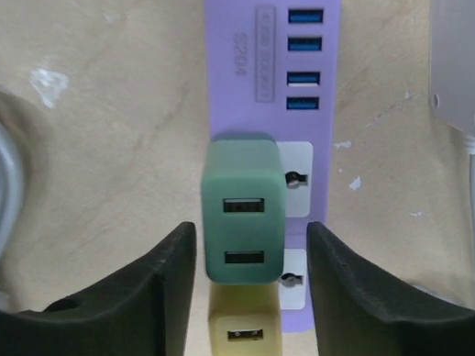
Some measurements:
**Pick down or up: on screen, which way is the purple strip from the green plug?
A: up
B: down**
A

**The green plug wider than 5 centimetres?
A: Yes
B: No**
B

